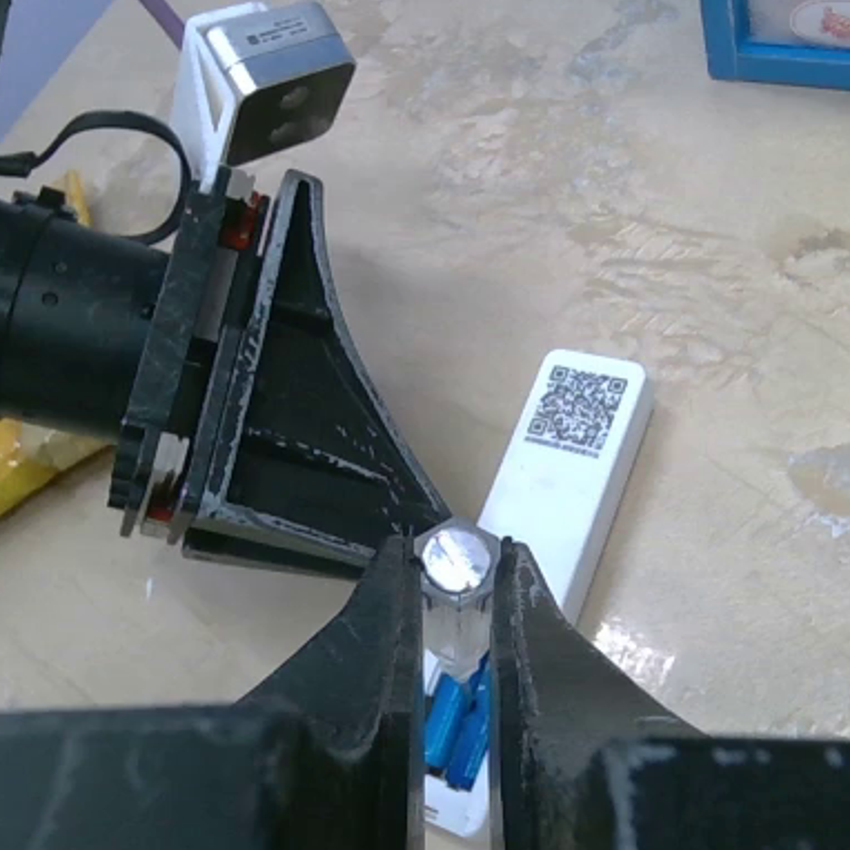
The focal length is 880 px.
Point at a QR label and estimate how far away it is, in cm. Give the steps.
Location: (575, 412)
Endpoints: (563, 450), (589, 372)
Size in the image = sqrt((589 - 563)**2 + (450 - 372)**2) = 82 px
Physical size ~ 2.7 cm
Depth = focal length * physical size / size in the image = 880 * 2.7 / 82 = 29.0 cm
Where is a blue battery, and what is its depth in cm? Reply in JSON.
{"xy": [466, 755], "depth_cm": 23.9}
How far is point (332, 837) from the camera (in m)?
0.048
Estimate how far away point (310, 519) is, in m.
0.234
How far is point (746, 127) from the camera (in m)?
0.329
